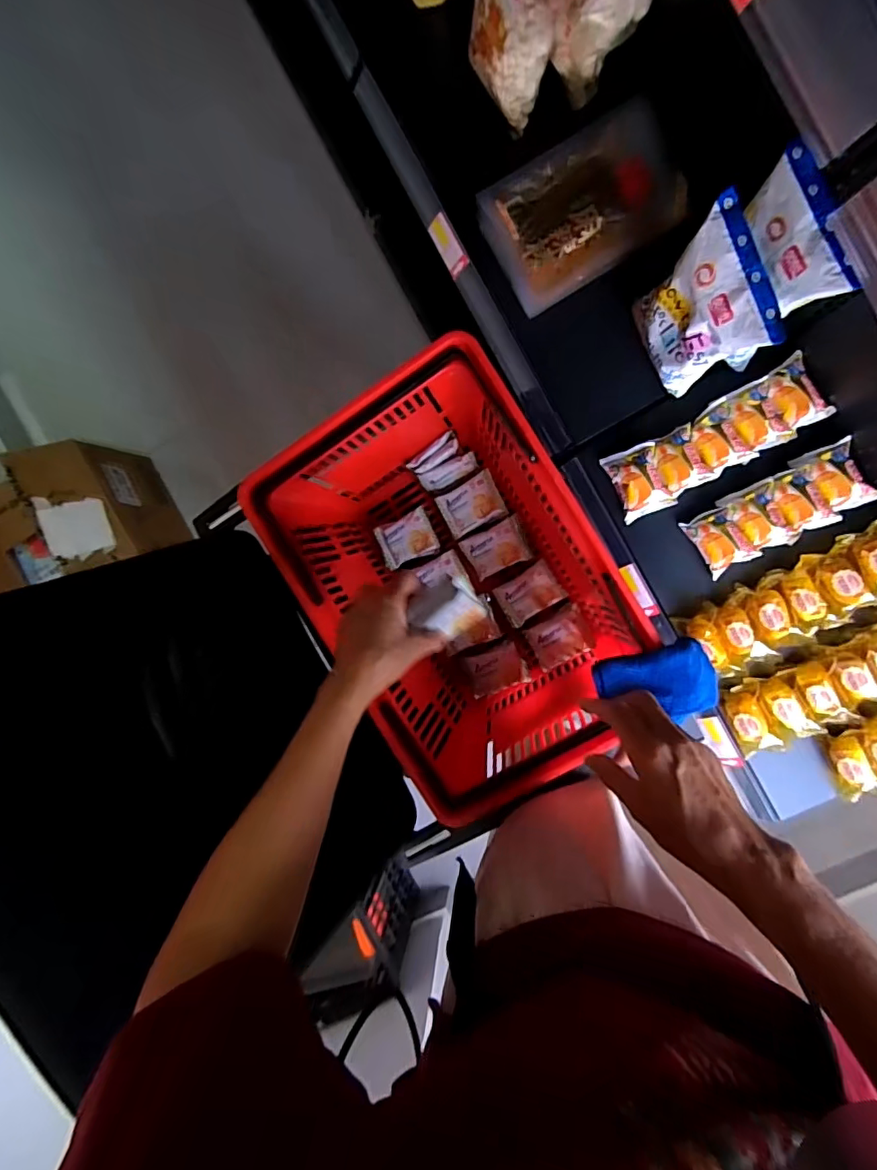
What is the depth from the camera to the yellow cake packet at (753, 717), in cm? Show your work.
Edge pixels: (735, 686), (763, 750)
True size parallel to the image plane ~ 11.3 cm
Size in pixels = sqrt((763 - 735)**2 + (750 - 686)**2) = 70 px
Focal length ~ 520 px
Depth = focal length * true size / size in pixels = 520 * 11.3 / 70 = 83.9 cm
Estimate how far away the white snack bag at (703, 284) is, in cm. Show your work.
Edge pixels: (720, 194), (780, 344)
True size parallel to the image plane ~ 21.8 cm
Size in pixels = sqrt((780 - 720)**2 + (344 - 194)**2) = 162 px
Depth = focal length * true size / size in pixels = 520 * 21.8 / 162 = 70.0 cm
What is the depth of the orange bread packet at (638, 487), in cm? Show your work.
Edge pixels: (626, 450), (652, 513)
True size parallel to the image plane ~ 10.7 cm
Size in pixels = sqrt((652 - 626)**2 + (513 - 450)**2) = 68 px
Depth = focal length * true size / size in pixels = 520 * 10.7 / 68 = 81.8 cm
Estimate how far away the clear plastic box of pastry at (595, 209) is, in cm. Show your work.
Edge pixels: (498, 261), (667, 155)
True size parallel to the image plane ~ 29.1 cm
Size in pixels = sqrt((667 - 498)**2 + (261 - 155)**2) = 199 px
Depth = focal length * true size / size in pixels = 520 * 29.1 / 199 = 76.0 cm
